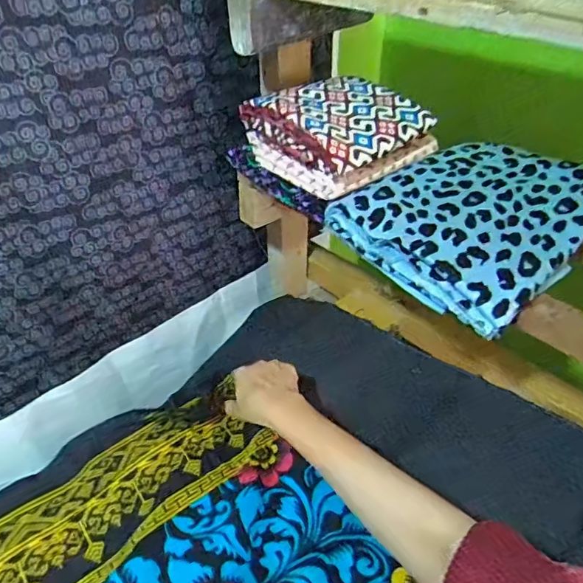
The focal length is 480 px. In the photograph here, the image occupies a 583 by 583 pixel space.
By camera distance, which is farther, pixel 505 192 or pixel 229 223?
pixel 229 223

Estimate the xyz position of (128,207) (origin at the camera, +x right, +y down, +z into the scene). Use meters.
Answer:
(-0.216, -0.109, 0.638)

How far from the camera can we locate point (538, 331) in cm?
44.2

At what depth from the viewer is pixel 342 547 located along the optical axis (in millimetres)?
453

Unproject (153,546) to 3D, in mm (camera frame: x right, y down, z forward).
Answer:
(-136, 251, 453)

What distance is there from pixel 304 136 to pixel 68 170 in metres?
0.274

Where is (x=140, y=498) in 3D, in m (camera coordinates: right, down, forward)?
(-0.163, 0.223, 0.498)

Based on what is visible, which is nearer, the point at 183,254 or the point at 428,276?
the point at 428,276

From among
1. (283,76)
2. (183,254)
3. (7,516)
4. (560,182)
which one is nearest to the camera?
(7,516)

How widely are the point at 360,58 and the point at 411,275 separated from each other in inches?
22.47

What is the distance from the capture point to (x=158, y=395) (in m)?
0.833

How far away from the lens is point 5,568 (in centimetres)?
43.7

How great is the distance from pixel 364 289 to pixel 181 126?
367 millimetres

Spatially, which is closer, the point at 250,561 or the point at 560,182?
the point at 250,561

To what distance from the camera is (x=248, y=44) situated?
0.537 m

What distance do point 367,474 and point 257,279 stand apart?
0.514 metres

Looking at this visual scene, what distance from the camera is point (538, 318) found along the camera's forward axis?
0.440 meters

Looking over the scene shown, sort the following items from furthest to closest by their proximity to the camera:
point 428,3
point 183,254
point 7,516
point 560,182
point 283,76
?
1. point 183,254
2. point 283,76
3. point 560,182
4. point 7,516
5. point 428,3

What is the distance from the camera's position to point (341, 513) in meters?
0.474

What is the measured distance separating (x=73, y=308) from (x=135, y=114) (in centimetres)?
26.3

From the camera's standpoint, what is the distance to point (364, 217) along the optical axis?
1.592 feet

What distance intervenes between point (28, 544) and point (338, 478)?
317mm

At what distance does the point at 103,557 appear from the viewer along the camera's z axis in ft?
1.491
